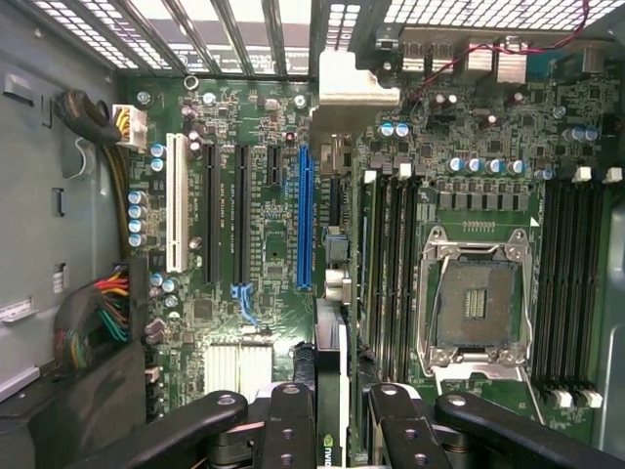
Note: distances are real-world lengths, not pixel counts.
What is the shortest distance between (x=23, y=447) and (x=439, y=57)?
276 mm

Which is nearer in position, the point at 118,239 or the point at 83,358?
the point at 83,358

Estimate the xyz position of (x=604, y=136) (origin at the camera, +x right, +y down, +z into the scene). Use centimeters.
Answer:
(19.5, -6.8, 25.3)

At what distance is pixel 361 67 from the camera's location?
9.51 inches

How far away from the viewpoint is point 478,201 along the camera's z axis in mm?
249

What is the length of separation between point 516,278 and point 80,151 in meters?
0.278

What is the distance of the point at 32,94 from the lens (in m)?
0.171

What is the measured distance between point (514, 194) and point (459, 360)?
0.381ft

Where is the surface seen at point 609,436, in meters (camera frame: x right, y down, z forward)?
(0.201, 0.133, 0.257)

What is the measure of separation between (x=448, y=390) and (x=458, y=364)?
2.2 cm

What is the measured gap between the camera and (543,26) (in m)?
0.208

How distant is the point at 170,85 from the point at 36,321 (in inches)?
6.18

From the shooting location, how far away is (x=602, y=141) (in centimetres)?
25.3

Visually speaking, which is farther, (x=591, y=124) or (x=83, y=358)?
(x=591, y=124)

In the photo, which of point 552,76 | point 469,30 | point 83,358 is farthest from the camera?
point 552,76

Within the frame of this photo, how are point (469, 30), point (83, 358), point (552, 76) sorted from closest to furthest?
point (83, 358) < point (469, 30) < point (552, 76)

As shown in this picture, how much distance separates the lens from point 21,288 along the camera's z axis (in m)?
0.167

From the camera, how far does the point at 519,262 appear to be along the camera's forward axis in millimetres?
257

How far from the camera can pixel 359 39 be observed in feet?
0.607

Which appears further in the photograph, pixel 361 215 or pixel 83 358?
pixel 361 215

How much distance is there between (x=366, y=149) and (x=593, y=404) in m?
0.224

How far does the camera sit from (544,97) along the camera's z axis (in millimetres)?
250

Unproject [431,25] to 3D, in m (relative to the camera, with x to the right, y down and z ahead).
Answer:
(0.066, -0.118, 0.211)
